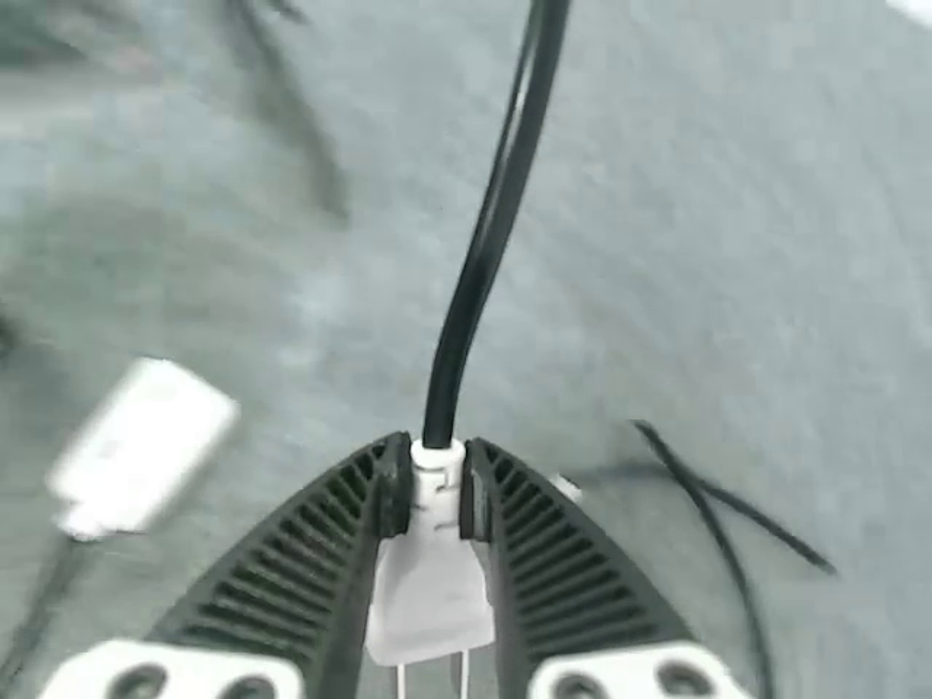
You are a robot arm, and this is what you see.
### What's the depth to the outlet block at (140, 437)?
Looks like 0.223m.

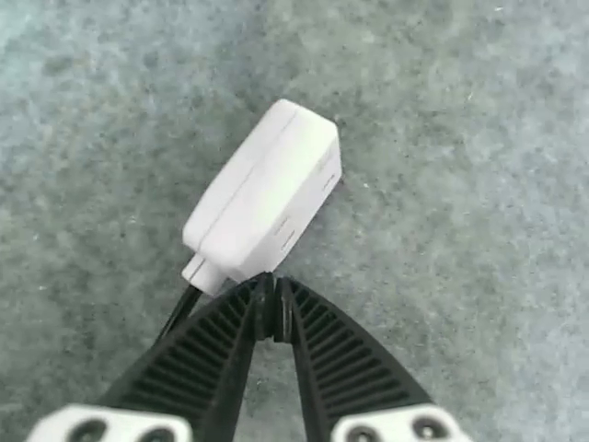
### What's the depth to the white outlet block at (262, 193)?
Looks like 0.121m.

